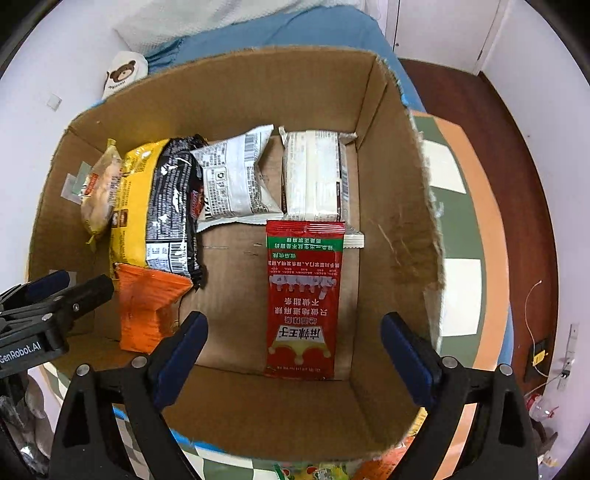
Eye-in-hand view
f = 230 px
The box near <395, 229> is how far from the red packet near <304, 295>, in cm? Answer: roughly 8.3 centimetres
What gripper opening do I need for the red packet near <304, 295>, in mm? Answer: Best guess: 54 millimetres.
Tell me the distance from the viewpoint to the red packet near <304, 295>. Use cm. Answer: Its depth is about 17.1 centimetres.
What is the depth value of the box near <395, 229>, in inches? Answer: Roughly 5.1 inches.
